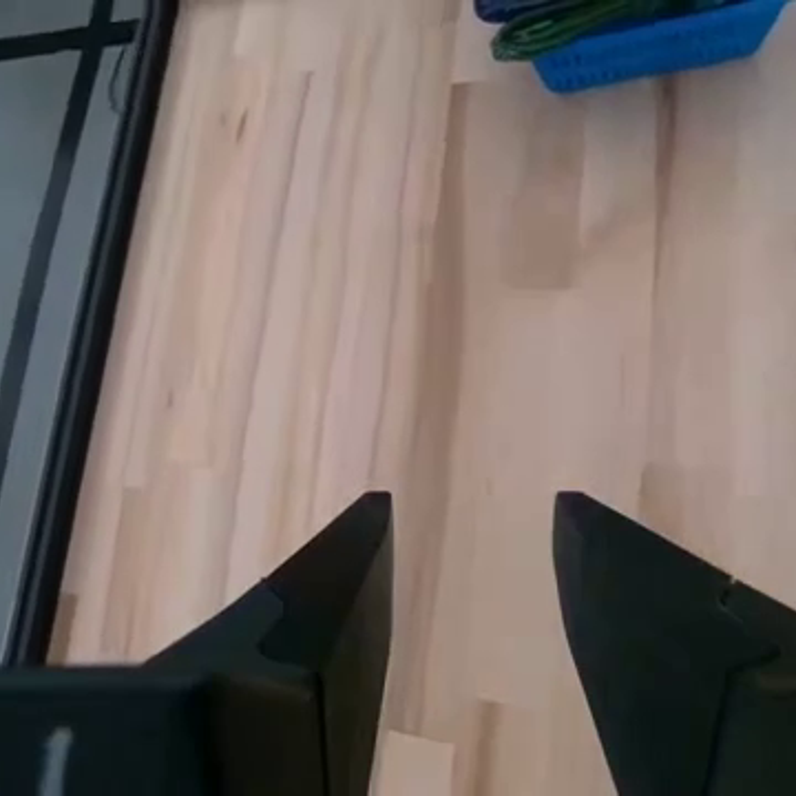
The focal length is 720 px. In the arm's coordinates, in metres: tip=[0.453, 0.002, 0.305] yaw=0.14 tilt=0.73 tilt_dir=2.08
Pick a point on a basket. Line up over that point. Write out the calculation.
Basket: at (699, 40)
Going straight down, the gripper lands at: (609, 612)
Offset right in the picture ≈ 0.082 m
Offset up in the picture ≈ 0.310 m
Picture right, in the arm's axes = (cos(yaw), sin(yaw)) = (cos(0.14), sin(0.14)) = (0.990, 0.140)
Picture up, in the arm's axes = (-sin(yaw), cos(yaw)) = (-0.140, 0.990)
Move = offset right × picture right + offset up × picture up = 0.082 × (0.990, 0.140) + 0.310 × (-0.140, 0.990) = (0.038, 0.318) m
New position = tip + move = (0.453, 0.002) + (0.038, 0.318) = (0.491, 0.320) m
Length of the move = √(0.038² + 0.318²) = 0.320 m
Lined up before the move (within 0.02 m)? 0.320 ≥ 0.02, so no
